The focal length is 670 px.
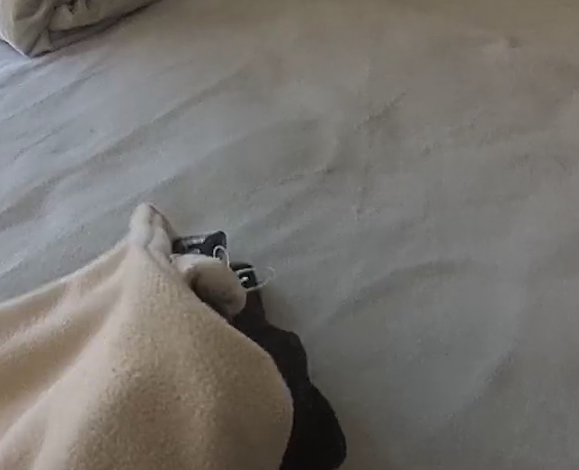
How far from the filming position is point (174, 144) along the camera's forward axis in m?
0.332

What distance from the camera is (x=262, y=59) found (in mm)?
384

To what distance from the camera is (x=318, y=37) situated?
0.389m

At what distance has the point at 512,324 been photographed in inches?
7.95

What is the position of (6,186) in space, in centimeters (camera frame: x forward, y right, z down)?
(34.7, -15.4, -3.0)

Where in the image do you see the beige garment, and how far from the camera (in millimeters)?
[119, 413], 116 millimeters

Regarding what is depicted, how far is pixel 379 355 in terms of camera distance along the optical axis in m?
0.204

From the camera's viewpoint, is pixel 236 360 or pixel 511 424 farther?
pixel 511 424

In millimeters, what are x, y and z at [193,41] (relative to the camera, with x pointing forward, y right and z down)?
(436, -59, -131)

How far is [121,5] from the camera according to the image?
1.741 feet

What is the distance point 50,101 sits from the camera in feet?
1.403

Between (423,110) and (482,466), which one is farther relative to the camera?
(423,110)

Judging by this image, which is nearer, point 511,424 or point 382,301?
point 511,424

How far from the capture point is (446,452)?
0.172 m

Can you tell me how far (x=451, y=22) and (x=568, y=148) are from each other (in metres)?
0.137

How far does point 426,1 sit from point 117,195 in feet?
0.754

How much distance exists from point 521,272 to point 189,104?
212mm

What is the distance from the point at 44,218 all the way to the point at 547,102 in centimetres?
24.6
